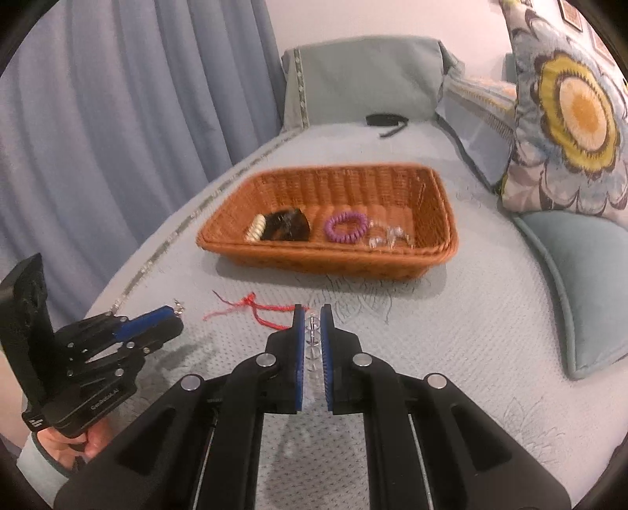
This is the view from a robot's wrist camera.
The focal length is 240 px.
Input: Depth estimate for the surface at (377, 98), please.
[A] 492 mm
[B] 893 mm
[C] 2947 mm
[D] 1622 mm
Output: [B] 893 mm
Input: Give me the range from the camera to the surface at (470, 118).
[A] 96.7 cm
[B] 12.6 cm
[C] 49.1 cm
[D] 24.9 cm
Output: [C] 49.1 cm
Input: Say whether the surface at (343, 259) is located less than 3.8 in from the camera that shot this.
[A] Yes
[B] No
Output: [B] No
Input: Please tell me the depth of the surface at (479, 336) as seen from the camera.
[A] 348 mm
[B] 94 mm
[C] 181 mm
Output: [C] 181 mm
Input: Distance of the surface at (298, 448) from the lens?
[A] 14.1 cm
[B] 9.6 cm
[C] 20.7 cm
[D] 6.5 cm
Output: [A] 14.1 cm
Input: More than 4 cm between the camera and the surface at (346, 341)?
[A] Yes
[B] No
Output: [A] Yes
